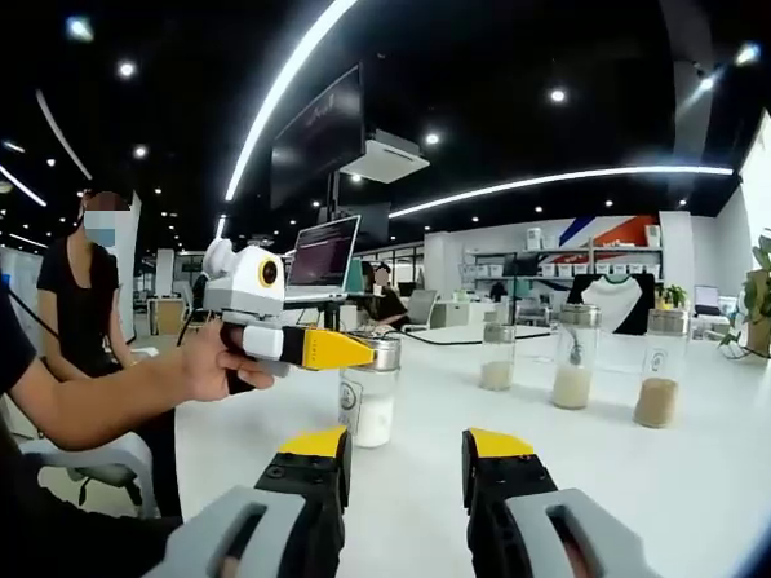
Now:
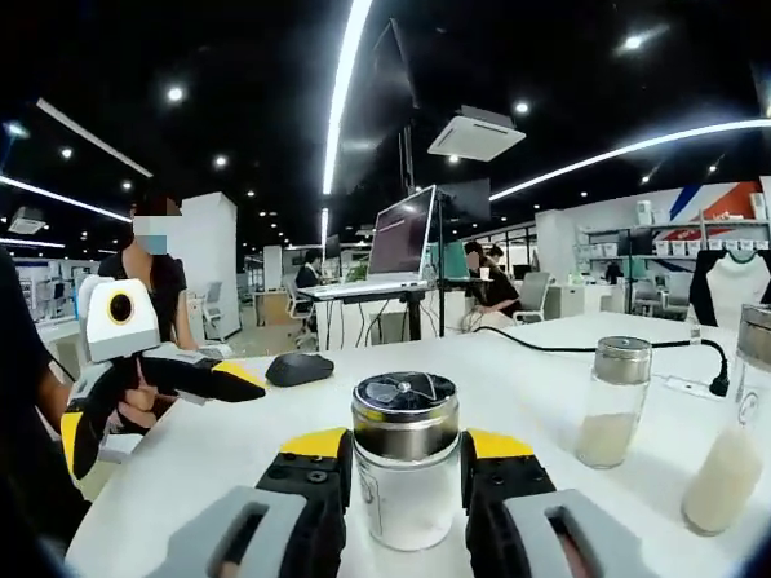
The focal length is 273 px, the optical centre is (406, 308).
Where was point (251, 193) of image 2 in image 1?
[158, 190]
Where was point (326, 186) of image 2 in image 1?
[229, 192]
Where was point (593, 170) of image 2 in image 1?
[489, 198]
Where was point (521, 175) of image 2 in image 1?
[416, 198]
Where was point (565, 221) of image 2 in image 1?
[453, 243]
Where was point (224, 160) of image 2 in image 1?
[143, 151]
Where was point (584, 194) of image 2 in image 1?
[475, 219]
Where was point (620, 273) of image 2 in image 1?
[504, 292]
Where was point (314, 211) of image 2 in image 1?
[213, 216]
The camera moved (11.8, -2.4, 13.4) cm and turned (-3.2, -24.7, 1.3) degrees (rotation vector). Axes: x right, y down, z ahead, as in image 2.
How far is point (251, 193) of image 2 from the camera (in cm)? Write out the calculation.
In image 1: (158, 190)
Lens distortion: too large to triangulate
Estimated depth ≈ 436.6 cm
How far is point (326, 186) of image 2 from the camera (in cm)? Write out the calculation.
In image 1: (229, 192)
Lens distortion: too large to triangulate
Estimated depth ≈ 428.8 cm
